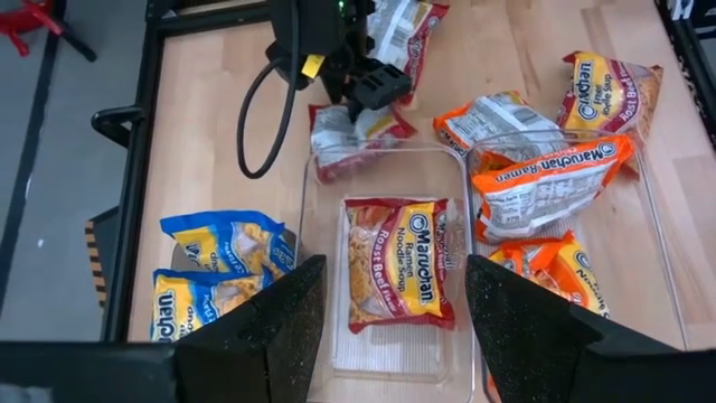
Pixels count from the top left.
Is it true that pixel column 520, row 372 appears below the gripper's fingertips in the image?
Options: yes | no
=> yes
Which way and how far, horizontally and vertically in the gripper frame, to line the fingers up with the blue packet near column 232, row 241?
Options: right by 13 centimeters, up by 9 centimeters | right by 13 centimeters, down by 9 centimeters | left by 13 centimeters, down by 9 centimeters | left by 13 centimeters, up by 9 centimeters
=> left by 13 centimeters, down by 9 centimeters
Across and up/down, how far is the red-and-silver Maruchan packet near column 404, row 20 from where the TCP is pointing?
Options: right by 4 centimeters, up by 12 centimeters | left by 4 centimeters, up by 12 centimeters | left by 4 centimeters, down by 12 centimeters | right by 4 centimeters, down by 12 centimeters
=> right by 4 centimeters, up by 12 centimeters
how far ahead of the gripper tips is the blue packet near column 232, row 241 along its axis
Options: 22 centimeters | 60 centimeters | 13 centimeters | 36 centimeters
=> 22 centimeters
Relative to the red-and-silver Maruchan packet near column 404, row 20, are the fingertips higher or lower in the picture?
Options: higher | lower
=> lower
